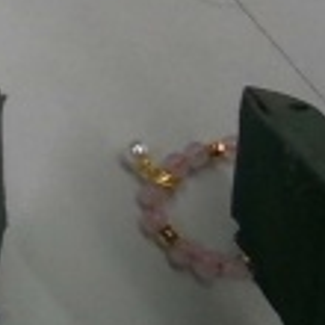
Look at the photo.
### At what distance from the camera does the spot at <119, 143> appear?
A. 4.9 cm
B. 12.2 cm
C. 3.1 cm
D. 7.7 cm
B

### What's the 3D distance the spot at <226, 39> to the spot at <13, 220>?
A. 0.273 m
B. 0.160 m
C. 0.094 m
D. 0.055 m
D

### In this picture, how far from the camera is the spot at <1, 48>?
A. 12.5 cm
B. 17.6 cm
A

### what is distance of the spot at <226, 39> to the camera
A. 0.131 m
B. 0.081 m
A

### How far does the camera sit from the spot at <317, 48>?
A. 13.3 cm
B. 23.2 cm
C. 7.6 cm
A

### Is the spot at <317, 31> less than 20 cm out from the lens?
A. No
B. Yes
B

